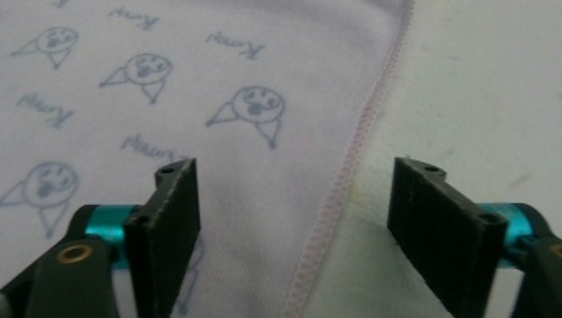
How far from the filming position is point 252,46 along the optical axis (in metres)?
0.152

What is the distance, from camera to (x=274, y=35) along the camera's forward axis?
156 mm

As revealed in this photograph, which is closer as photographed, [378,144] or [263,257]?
[263,257]

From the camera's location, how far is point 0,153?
125 millimetres

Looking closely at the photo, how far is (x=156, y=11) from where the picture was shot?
16.8 cm

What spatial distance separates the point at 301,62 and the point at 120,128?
7.9 centimetres

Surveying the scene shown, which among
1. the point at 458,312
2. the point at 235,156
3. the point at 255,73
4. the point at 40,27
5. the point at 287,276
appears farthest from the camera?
the point at 40,27

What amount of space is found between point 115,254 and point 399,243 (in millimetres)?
78

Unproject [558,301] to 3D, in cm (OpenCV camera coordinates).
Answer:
(4.1, 2.1, 5.2)

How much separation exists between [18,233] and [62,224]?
1.5 cm

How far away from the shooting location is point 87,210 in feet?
0.238

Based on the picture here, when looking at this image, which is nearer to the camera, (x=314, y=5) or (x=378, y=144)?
(x=378, y=144)

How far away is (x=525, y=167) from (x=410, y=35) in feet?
0.234

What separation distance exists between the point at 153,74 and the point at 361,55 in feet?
0.292

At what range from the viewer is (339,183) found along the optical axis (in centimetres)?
11.7

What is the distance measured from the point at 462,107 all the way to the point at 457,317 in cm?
8.8

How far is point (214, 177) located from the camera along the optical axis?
11.8cm

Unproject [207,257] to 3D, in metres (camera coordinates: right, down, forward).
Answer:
(-0.023, 0.030, 0.104)

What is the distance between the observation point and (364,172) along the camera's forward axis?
0.119 m

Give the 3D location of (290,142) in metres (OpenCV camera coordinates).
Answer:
(0.003, -0.006, 0.126)

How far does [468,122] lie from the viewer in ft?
0.426

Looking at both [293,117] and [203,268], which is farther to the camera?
[293,117]

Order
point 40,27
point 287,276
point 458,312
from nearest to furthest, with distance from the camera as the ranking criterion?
point 458,312 < point 287,276 < point 40,27
